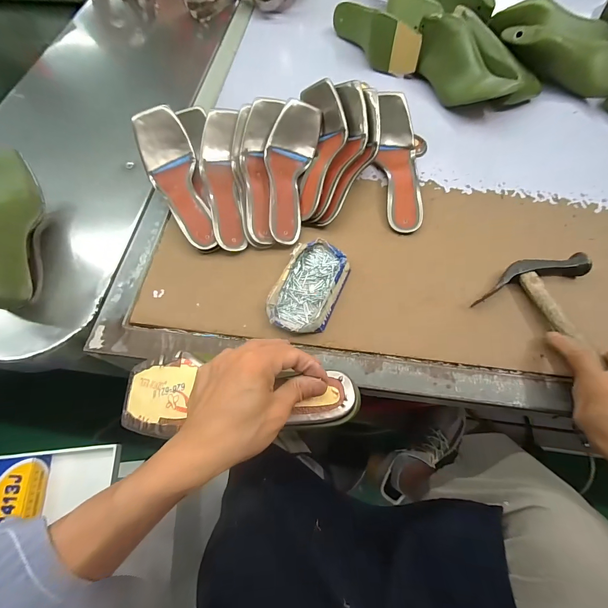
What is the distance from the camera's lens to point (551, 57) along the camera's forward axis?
55.5cm

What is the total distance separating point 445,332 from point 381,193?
0.24 metres

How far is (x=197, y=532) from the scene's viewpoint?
2.316 ft

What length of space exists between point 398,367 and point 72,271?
561mm

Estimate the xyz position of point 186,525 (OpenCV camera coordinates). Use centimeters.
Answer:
(-26.4, 49.7, 70.3)

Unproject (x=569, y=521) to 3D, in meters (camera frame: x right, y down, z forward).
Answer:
(0.224, 0.184, 0.265)

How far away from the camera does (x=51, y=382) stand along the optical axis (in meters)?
1.17

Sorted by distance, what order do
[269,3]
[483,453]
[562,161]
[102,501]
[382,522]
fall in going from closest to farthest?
1. [102,501]
2. [382,522]
3. [483,453]
4. [562,161]
5. [269,3]

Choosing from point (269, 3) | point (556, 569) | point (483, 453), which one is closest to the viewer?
point (556, 569)

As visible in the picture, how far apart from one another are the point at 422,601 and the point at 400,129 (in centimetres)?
61.1

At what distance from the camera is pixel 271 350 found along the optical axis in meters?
0.26

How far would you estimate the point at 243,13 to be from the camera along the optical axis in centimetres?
74.2

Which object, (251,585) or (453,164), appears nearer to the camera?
(251,585)

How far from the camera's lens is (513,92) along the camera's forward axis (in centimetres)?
52.0

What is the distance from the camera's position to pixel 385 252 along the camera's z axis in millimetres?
439

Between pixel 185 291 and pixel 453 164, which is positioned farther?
pixel 453 164

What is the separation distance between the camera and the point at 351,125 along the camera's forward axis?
49.2 centimetres

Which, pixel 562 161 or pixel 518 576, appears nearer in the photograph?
pixel 518 576

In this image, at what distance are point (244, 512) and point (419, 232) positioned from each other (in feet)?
1.62

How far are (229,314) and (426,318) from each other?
0.823ft

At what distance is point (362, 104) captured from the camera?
0.48 meters

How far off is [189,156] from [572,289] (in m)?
0.58

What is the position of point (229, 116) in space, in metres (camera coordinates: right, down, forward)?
(-0.118, -0.296, 0.494)
